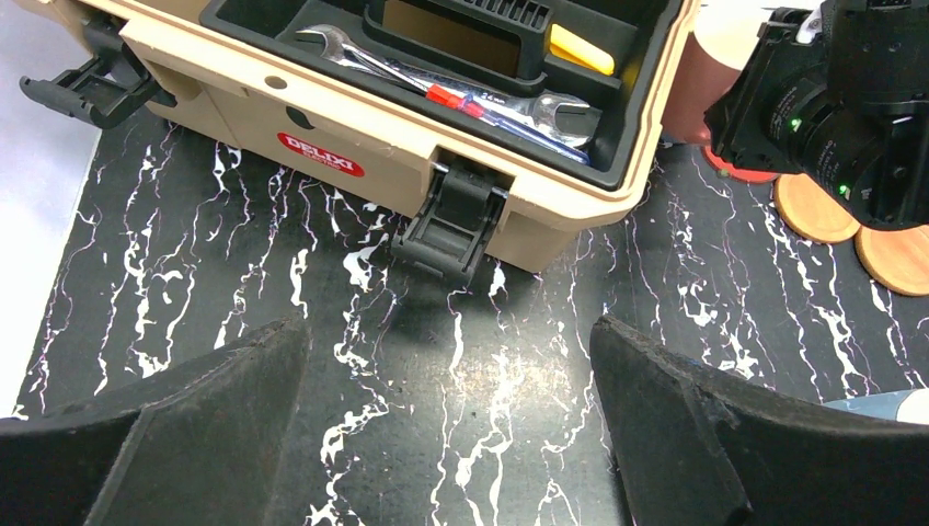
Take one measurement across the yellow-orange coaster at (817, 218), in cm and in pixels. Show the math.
Real size ≈ 8.4 cm
Opposite edges: (777, 181), (843, 241)
Size in the image = √((843 - 777)² + (241 - 181)²) = 89 px
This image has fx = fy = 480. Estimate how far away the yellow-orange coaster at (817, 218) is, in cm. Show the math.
Distance from the camera = focal length · real size / size in the image = 480 · 8.4 / 89 = 45.3 cm
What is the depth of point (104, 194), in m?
0.431
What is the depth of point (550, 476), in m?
0.377
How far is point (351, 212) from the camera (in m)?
0.444
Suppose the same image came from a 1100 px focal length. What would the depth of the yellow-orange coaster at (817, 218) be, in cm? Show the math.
Distance from the camera = focal length · real size / size in the image = 1100 · 8.4 / 89 = 103.8 cm
